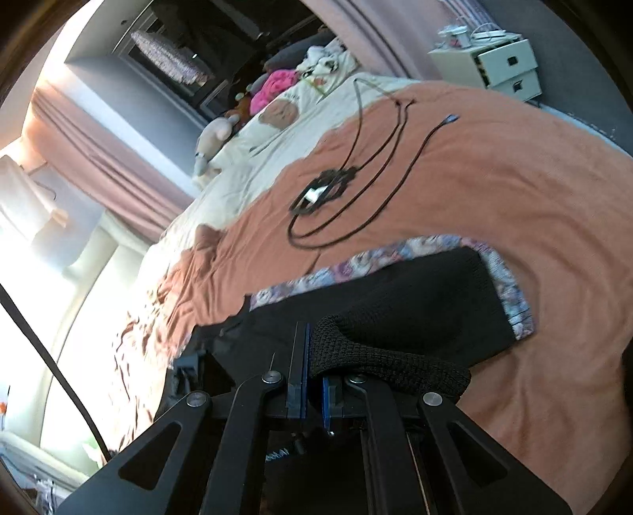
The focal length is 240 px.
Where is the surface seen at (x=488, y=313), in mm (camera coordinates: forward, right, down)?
(155, 135, 38)

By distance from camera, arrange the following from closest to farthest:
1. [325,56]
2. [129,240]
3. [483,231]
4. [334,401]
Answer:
[334,401] → [483,231] → [325,56] → [129,240]

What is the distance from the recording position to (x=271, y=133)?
1217 mm

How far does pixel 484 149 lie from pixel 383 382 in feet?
1.027

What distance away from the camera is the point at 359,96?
0.736m

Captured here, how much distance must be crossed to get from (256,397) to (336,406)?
24 millimetres

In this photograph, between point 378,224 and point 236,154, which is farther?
point 236,154

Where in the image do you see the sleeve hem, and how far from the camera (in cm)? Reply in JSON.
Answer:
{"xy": [380, 361], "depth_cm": 8.4}

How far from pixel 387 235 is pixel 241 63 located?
1.574 m

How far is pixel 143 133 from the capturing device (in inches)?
43.89

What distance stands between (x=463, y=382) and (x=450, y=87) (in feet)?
1.693

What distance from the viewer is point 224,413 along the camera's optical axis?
0.208 ft

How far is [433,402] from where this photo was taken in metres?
0.061

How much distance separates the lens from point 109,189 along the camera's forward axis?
112.9 centimetres

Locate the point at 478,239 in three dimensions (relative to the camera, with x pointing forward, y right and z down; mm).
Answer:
(213, 168, -25)

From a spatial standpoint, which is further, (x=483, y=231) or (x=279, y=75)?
(x=279, y=75)

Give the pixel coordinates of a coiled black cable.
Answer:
(328, 190)

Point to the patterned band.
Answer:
[510, 293]

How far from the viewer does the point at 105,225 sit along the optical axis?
4.230ft

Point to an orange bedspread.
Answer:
(475, 166)

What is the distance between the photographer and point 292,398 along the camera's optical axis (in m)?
0.070
